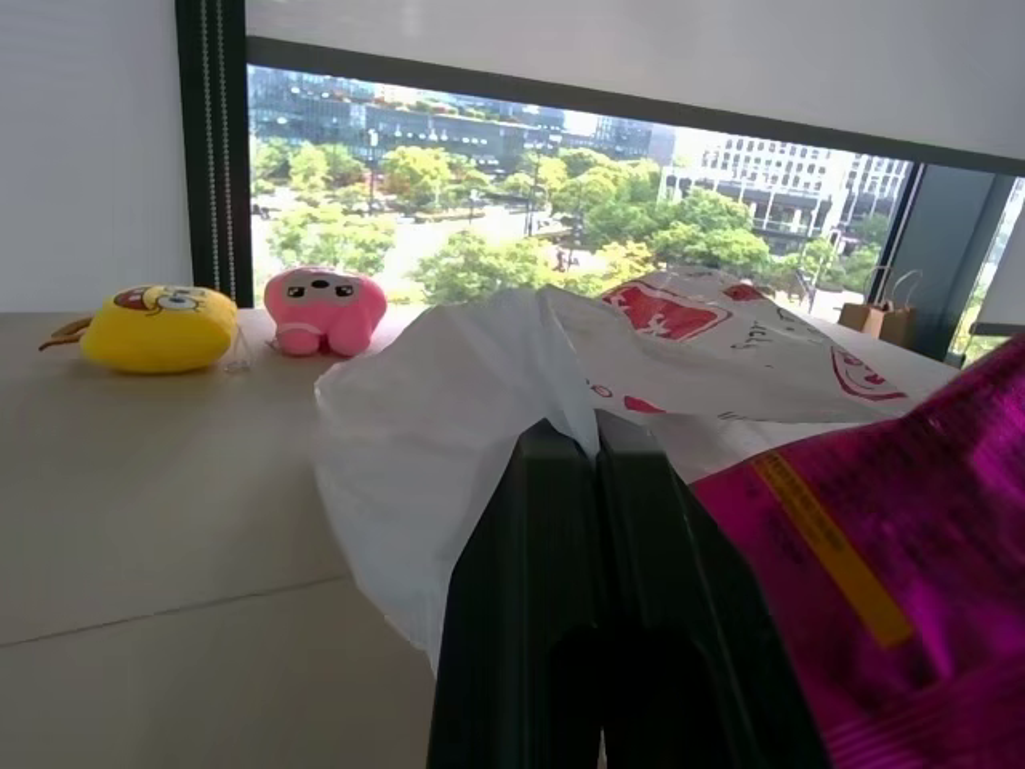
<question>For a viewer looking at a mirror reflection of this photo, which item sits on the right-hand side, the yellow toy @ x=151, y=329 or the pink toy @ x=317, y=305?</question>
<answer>The yellow toy.</answer>
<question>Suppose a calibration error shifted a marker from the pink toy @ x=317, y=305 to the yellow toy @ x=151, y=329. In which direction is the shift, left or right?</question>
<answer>Left.</answer>
